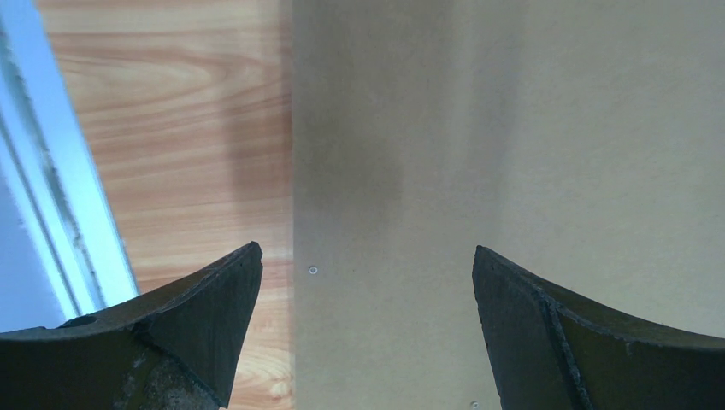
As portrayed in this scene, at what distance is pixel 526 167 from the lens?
8.18 inches

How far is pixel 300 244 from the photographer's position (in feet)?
0.71

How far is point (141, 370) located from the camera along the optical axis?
0.07 metres

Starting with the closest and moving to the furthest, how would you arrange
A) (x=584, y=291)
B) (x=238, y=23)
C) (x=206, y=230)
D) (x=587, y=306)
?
(x=587, y=306)
(x=238, y=23)
(x=206, y=230)
(x=584, y=291)

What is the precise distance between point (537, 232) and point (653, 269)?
8.5 centimetres

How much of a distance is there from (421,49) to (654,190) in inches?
6.35

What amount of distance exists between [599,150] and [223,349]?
212 mm

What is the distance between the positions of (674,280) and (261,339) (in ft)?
0.89

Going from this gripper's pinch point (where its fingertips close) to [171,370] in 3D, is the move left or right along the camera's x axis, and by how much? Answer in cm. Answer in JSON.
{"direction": "left", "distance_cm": 4.2}

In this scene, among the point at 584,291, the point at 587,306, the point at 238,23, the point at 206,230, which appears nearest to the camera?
the point at 587,306

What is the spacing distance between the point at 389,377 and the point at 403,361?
0.02m

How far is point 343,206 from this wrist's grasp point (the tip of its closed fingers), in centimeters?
6.4

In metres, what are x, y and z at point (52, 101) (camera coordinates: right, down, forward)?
(-0.164, -0.056, 0.189)

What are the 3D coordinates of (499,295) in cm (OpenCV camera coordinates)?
(4.2, 2.8, 11.8)

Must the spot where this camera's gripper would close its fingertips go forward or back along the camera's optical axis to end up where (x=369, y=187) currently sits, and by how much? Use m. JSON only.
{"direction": "forward", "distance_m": 0.057}

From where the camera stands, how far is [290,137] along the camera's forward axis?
0.20 metres

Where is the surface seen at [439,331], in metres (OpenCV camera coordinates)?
(0.046, 0.080, 0.240)

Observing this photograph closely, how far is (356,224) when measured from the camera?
213mm

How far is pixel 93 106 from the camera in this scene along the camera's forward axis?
0.19 m

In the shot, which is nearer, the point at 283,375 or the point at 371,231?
the point at 371,231

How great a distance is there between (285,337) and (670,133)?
258 millimetres

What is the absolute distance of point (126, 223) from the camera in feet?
0.68

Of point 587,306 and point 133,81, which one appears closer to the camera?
point 587,306

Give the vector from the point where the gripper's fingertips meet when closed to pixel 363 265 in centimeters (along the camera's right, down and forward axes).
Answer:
(-0.2, 1.6, 7.3)

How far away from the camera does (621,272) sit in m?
0.23

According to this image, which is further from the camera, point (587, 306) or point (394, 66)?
point (394, 66)

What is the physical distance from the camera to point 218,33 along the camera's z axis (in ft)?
0.58
